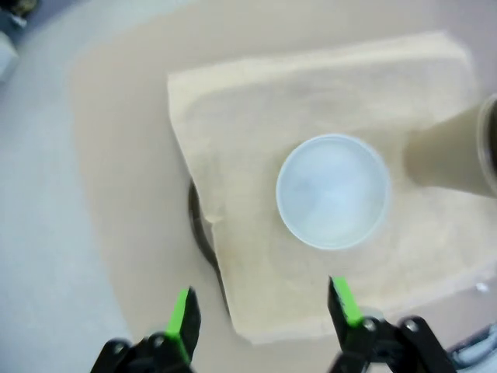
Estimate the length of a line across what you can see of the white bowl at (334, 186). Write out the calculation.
Physical span: about 12.9 cm
Opposite edges: (333, 134), (333, 249)
Span in pixels = 249 - 134 = 115 px
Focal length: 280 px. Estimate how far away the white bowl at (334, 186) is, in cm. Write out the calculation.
Distance = focal length * physical span / span in pixels = 280 * 12.9 / 115 = 31.4 cm
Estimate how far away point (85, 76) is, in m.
0.31
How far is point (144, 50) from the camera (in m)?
0.31
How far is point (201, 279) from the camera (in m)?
0.33
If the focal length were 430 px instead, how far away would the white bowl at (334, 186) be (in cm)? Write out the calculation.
Distance = focal length * physical span / span in pixels = 430 * 12.9 / 115 = 48.2 cm
